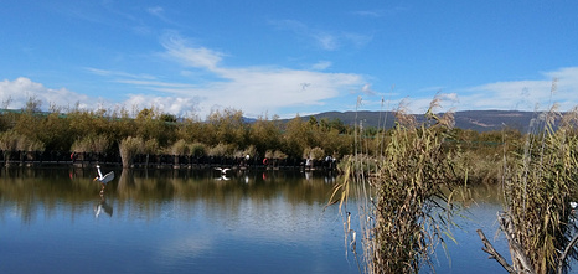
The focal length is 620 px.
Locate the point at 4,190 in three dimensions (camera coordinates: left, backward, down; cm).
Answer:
(801, -1699, 150)

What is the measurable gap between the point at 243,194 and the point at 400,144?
1406cm

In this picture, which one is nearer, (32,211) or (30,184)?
(32,211)

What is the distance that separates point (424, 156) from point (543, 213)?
241 centimetres

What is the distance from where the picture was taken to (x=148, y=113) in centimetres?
4436

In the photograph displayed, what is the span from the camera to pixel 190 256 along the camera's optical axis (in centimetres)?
936

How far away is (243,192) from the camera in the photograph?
20586 millimetres

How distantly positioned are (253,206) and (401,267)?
10.5 metres

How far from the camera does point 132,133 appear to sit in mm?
38231

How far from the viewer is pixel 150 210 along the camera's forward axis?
14509 millimetres

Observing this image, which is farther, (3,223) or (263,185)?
(263,185)

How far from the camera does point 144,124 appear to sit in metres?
39.3

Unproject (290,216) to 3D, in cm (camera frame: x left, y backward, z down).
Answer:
(-4, -1473, 189)

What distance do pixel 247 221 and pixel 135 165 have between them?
2310 centimetres

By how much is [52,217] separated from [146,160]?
23.3m

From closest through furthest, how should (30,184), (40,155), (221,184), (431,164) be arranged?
(431,164)
(30,184)
(221,184)
(40,155)

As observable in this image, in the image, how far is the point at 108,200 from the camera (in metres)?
16.0

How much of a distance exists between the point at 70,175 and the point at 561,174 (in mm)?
21336

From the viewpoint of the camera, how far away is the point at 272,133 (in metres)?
48.0

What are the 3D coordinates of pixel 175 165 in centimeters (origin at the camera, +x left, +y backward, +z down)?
(674, -3643, 170)

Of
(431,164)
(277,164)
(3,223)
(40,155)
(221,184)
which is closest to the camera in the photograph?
(431,164)

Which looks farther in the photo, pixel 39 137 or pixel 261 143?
pixel 261 143

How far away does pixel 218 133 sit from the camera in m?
42.9
